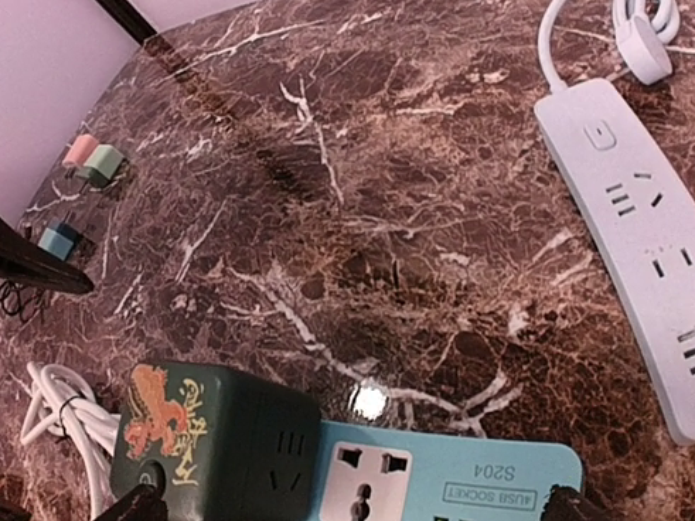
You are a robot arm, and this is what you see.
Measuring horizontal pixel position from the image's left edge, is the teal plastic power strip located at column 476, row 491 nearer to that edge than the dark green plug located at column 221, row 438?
No.

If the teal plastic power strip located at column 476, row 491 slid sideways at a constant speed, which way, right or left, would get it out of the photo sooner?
Right.

